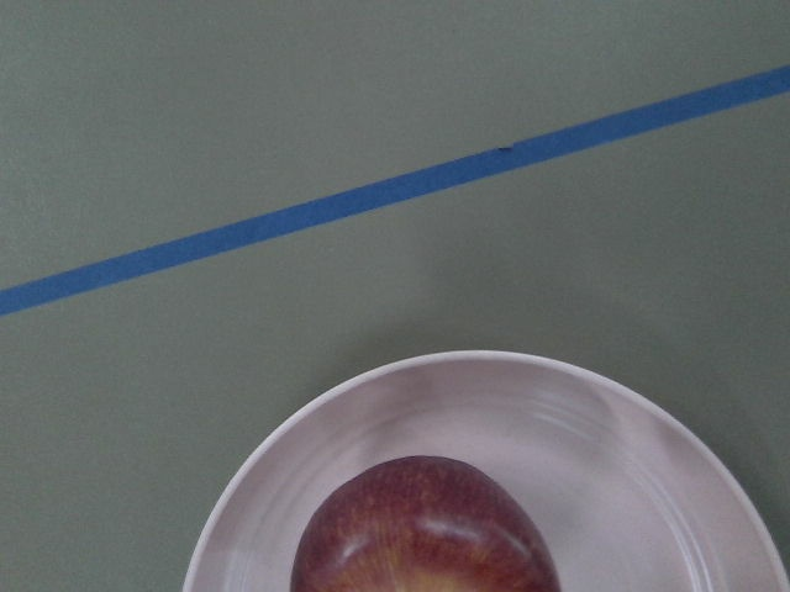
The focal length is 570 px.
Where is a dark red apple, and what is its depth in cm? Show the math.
Position in the image: (421, 523)
Edges: (309, 524), (532, 524)
Size in pixels = 532 − 309 = 223 px
Physical size ≈ 6.2 cm
Depth = focal length × physical size / size in pixels = 570 × 6.2 / 223 = 15.8 cm
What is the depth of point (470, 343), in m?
0.216
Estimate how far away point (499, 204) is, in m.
0.220
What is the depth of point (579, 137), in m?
0.220
